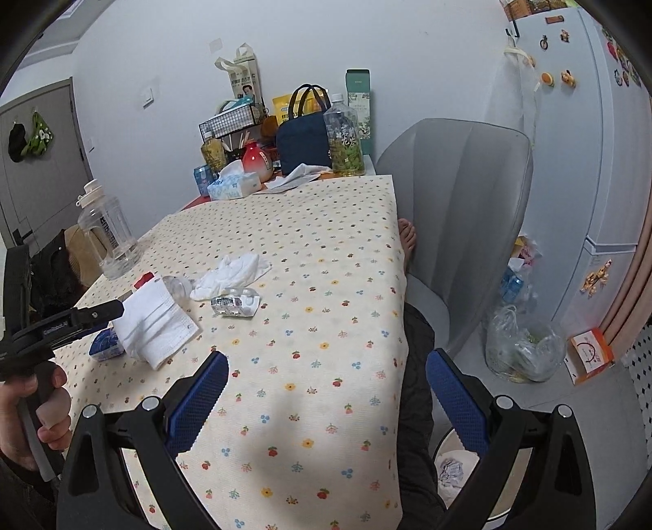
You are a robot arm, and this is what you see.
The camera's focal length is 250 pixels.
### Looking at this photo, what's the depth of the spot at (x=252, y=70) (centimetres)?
Around 71.1 centimetres

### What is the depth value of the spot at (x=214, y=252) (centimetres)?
Around 40.0 centimetres

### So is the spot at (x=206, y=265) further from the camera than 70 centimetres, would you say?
No

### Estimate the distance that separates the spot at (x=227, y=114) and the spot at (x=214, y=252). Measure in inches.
Around 29.2 inches

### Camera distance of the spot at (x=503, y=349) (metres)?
Around 0.755 metres

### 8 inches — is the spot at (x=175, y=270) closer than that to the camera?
No

